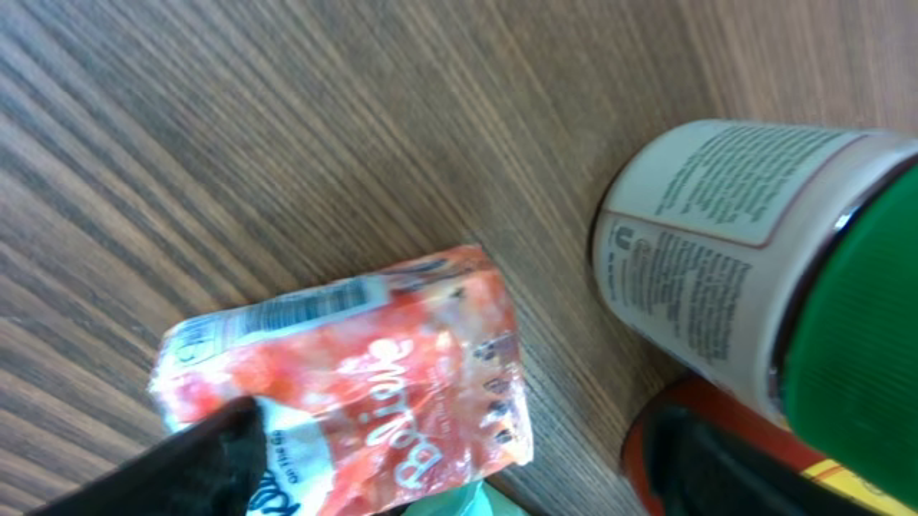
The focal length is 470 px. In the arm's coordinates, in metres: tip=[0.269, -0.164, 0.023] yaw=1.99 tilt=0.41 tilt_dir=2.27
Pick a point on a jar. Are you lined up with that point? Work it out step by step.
Jar: pixel (756, 230)
Going straight down, the gripper lands at: (446, 409)
Gap right in the image ≈ 0.056 m
Gap up in the image ≈ 0.040 m
Image right, in the arm's axes = (cos(yaw), sin(yaw)) = (cos(1.99), sin(1.99)) = (-0.407, 0.913)
Image up, in the arm's axes = (-sin(yaw), cos(yaw)) = (-0.913, -0.407)
Move = gap right · image right + gap up · image up = 0.056 · (-0.407, 0.913) + 0.040 · (-0.913, -0.407) = (-0.059, 0.035) m
New position = tip + move = (0.269, -0.164) + (-0.059, 0.035) = (0.210, -0.129) m
Distance to move = √((-0.059)² + 0.035²) = 0.069 m
Lined up (within 0.02 m)? 0.069 ≥ 0.02, so no
